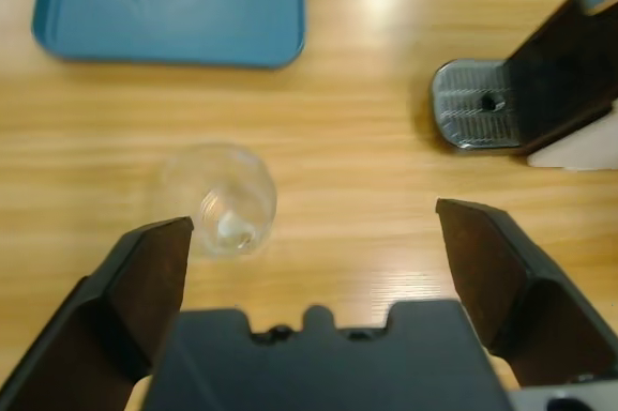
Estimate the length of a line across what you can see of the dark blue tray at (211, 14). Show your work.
Physical size ≈ 24.1 cm
Edge pixels: (34, 15), (304, 15)
Size in the image = 304 − 34 = 270 px
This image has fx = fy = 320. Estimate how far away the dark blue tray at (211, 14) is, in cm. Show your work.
Depth = focal length × physical size ÷ size in the image = 320 × 24.1 ÷ 270 = 28.6 cm
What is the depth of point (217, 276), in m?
0.269
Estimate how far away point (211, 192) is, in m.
0.276
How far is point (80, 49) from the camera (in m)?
0.278
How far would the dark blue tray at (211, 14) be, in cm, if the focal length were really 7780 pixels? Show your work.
Depth = focal length × physical size ÷ size in the image = 7780 × 24.1 ÷ 270 = 694.4 cm
